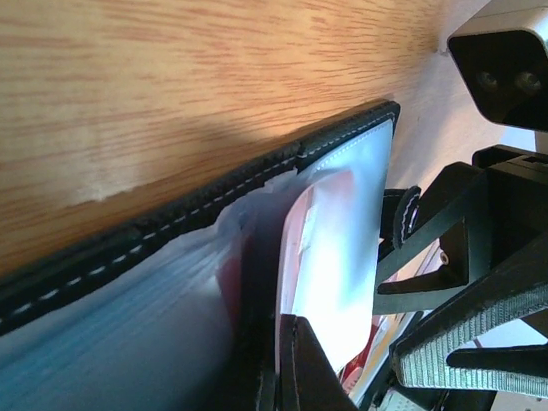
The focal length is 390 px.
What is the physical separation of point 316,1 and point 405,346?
10.0 cm

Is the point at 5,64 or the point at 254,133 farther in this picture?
the point at 254,133

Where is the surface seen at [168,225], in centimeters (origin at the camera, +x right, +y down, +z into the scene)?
(-1.6, 0.3, 6.0)

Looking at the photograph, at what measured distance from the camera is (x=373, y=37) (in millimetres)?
97

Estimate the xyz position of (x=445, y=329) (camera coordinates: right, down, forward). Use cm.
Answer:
(5.1, 3.7, 11.7)

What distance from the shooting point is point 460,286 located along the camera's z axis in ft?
0.566

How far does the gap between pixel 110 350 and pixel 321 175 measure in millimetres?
60

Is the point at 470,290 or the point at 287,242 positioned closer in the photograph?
the point at 287,242

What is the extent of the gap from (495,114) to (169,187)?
140mm

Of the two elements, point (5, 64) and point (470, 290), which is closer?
point (5, 64)

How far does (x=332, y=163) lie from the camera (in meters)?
0.099

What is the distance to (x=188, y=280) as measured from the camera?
0.226 feet

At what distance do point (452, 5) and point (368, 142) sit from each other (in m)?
0.070

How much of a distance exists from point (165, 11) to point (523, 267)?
11.9 cm

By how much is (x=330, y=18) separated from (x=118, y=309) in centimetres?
6.6

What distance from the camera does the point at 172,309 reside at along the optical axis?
6.8 centimetres

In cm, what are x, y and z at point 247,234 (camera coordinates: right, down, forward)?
(-0.5, 0.6, 8.0)

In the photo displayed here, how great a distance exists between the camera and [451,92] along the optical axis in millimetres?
192

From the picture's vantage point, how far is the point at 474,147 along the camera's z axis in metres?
0.360

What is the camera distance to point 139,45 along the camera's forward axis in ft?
0.154

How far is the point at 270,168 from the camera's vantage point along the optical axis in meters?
0.078

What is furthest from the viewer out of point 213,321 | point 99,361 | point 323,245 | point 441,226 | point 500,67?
point 441,226

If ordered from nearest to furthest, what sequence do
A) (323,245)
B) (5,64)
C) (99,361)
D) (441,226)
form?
1. (5,64)
2. (99,361)
3. (323,245)
4. (441,226)
